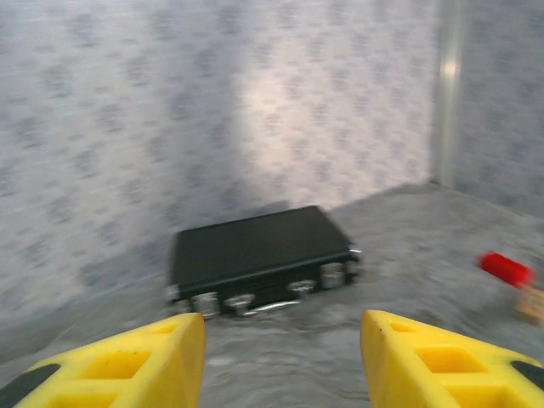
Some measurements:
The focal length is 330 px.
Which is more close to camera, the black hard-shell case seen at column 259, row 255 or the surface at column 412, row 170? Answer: black hard-shell case seen at column 259, row 255
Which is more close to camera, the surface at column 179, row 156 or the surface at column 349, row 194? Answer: surface at column 179, row 156
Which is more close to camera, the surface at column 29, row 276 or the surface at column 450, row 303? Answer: surface at column 450, row 303
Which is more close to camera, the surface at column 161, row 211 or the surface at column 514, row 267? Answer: surface at column 514, row 267
